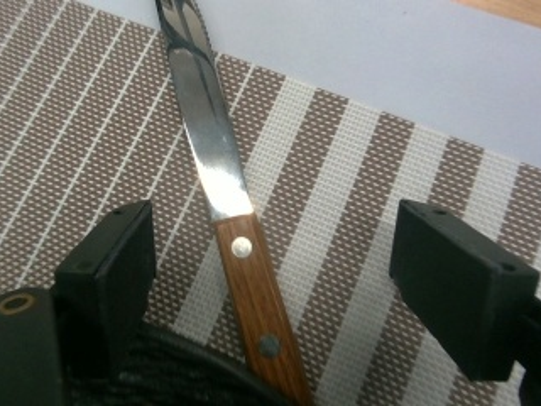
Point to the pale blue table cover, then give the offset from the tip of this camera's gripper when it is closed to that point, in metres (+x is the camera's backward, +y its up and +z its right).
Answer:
(389, 58), offset (-0.016, 0.056, 0.041)

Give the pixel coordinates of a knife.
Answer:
(224, 198)

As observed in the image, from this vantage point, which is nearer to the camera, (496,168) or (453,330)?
(453,330)

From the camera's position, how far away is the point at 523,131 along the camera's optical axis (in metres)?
0.124

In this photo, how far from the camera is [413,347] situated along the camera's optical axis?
4.25 inches

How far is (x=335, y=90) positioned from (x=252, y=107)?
2.8 cm

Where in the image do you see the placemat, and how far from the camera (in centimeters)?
[9, 153], 11.8 centimeters

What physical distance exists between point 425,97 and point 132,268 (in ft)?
0.350

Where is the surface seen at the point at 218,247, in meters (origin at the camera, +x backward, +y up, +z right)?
(-0.105, -0.013, -0.015)

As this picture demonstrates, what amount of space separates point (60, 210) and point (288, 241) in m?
0.074

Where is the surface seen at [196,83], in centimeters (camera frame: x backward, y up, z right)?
(-12.1, 4.0, -2.5)

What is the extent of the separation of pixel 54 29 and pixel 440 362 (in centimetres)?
16.9

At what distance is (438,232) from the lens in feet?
0.252

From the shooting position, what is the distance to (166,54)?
126mm

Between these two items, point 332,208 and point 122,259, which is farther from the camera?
point 332,208

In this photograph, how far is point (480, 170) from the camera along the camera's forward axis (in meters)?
0.120

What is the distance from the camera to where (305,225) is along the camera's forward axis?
0.377ft

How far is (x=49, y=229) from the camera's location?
0.369 ft

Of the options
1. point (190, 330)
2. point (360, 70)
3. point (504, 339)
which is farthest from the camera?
point (360, 70)

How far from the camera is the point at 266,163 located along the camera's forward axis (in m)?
0.119
